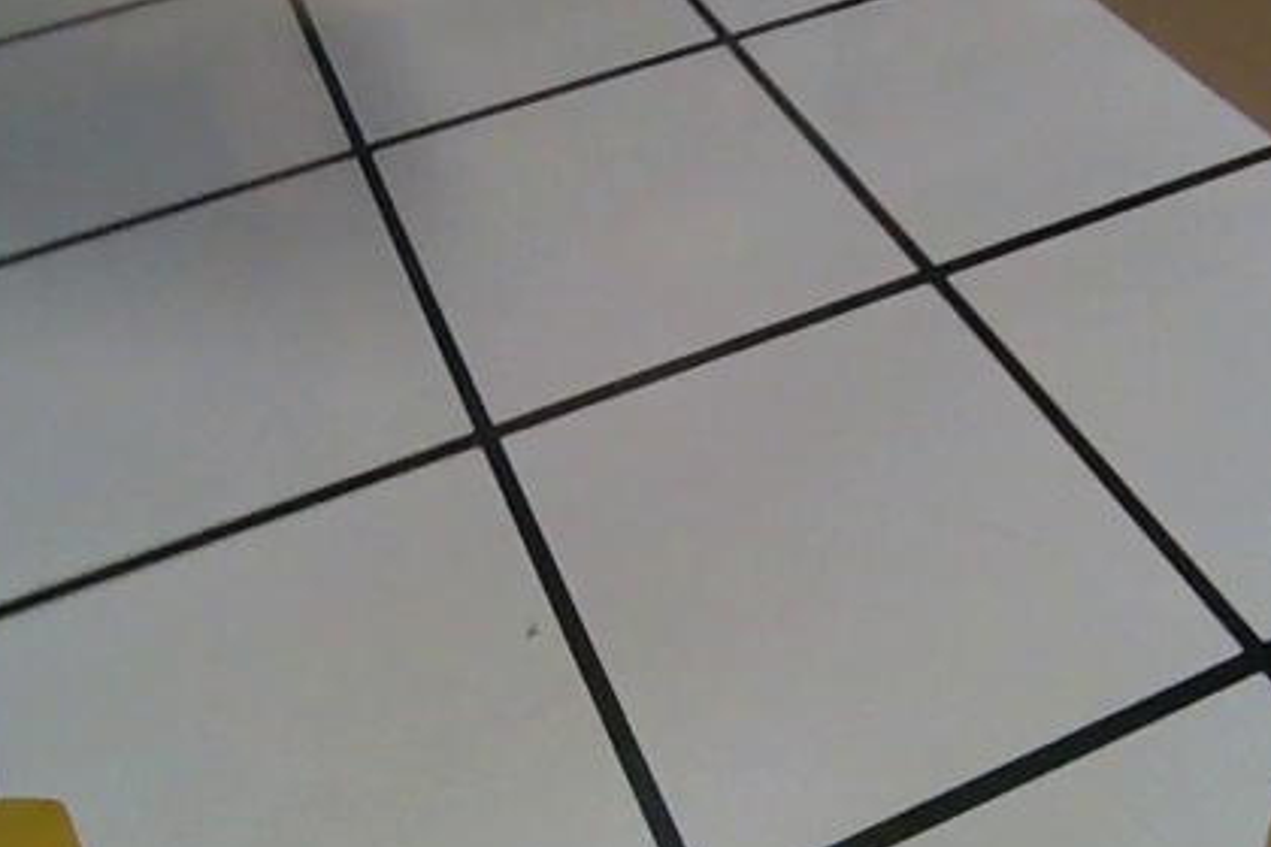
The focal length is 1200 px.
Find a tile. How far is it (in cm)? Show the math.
Pixel: (851, 573)
Edges: (610, 669), (1069, 457)
Size in the image = sqrt((1069 - 610)^2 + (669 - 457)^2) = 506 px
Physical size ≈ 9.4 cm
Distance = focal length * physical size / size in the image = 1200 * 9.4 / 506 = 22.3 cm
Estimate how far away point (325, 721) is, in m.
0.197
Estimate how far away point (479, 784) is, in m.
0.188
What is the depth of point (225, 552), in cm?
22.0
